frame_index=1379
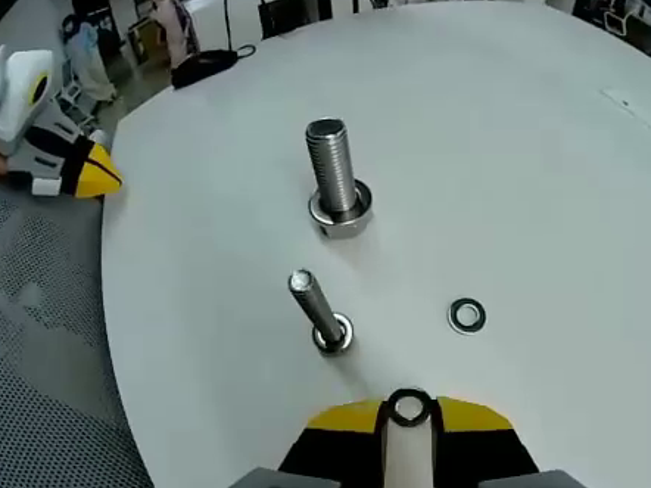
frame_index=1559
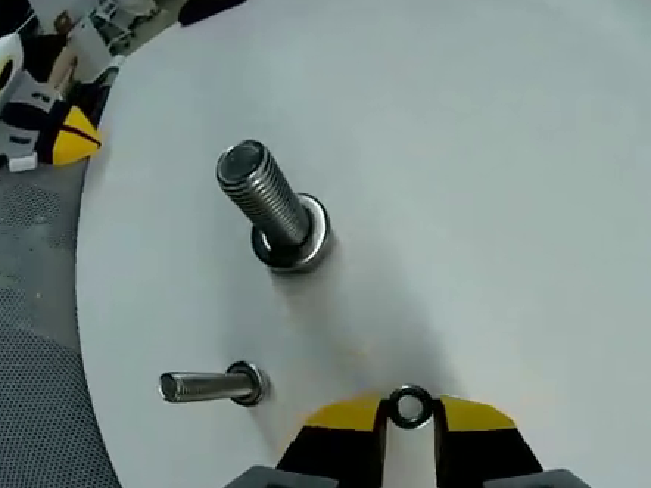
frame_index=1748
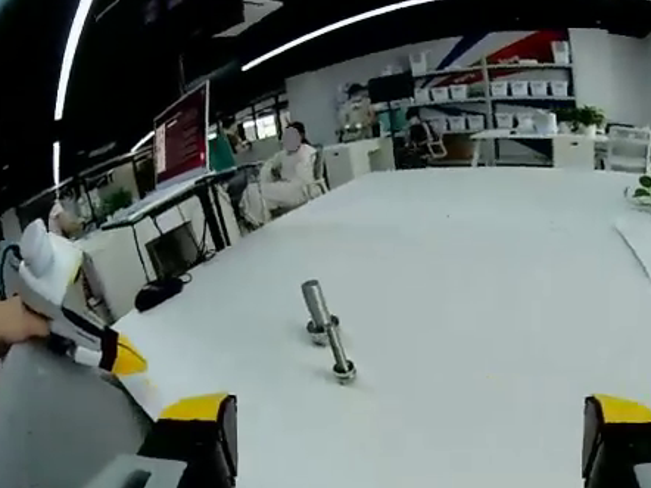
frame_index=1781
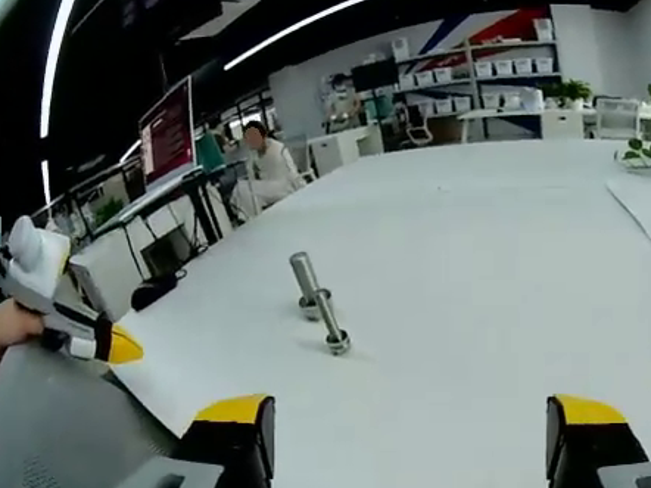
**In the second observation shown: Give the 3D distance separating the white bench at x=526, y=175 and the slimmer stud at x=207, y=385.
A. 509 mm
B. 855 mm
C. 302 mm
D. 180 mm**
D. 180 mm

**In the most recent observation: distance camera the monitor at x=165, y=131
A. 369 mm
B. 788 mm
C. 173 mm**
B. 788 mm

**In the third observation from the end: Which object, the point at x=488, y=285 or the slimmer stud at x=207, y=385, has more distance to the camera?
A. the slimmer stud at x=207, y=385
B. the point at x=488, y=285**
B. the point at x=488, y=285

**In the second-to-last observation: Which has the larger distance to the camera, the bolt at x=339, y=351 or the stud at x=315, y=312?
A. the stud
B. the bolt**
A. the stud

